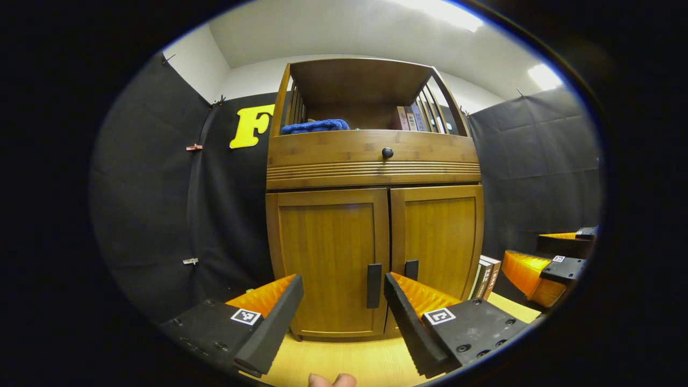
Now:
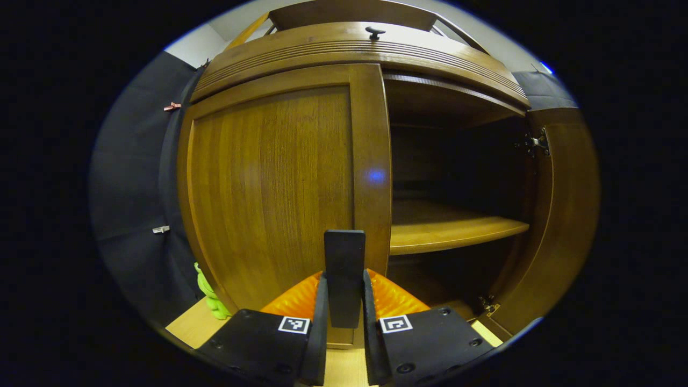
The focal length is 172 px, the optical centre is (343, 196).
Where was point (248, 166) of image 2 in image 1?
[326, 240]
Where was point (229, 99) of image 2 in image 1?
[307, 200]
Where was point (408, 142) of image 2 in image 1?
hidden
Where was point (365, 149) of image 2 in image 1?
[380, 233]
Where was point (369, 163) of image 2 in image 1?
[381, 238]
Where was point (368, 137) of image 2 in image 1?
[381, 228]
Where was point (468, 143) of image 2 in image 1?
hidden
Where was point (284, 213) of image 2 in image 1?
[345, 260]
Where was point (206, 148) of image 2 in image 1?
[295, 227]
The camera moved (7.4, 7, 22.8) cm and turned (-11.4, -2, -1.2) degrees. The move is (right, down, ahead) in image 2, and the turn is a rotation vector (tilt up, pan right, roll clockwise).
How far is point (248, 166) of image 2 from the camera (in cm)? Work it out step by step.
Match in image 1: (326, 240)
Lens distortion: too large to triangulate
Depth ≈ 16.0 cm
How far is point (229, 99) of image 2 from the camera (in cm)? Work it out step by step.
Match in image 1: (307, 200)
Lens distortion: too large to triangulate
Depth ≈ 14.3 cm
